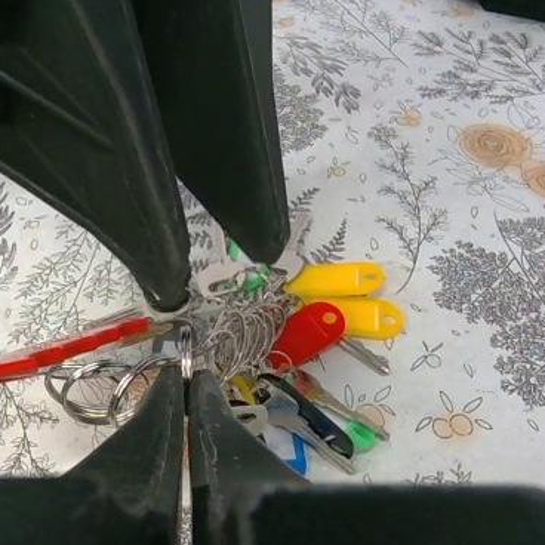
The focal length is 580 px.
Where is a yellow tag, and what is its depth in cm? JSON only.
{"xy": [322, 282], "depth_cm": 27.7}
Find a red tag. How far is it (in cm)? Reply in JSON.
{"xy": [314, 328], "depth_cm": 25.7}
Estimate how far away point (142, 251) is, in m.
0.13
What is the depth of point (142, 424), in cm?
10.4
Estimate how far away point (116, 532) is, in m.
0.04
